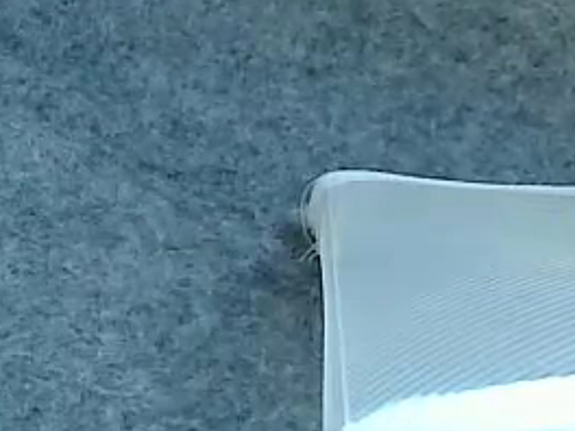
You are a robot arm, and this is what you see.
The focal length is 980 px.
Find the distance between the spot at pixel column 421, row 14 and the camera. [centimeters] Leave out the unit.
34.4
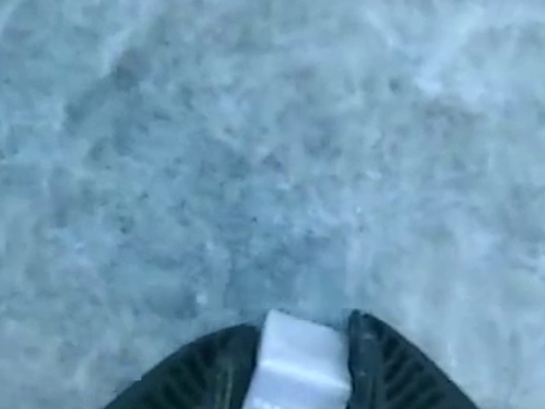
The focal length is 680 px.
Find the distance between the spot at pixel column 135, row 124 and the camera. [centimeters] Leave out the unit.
11.1
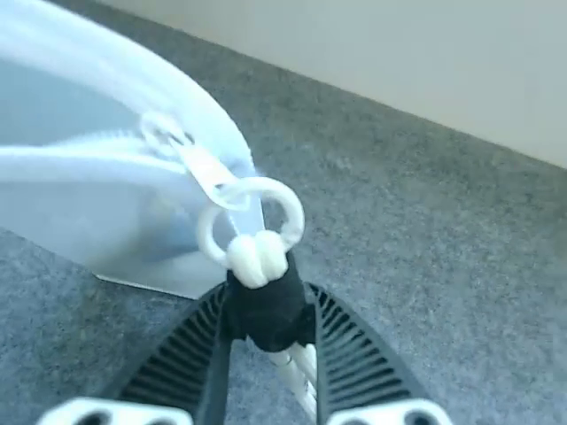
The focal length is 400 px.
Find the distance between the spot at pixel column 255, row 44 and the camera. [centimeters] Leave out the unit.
48.8
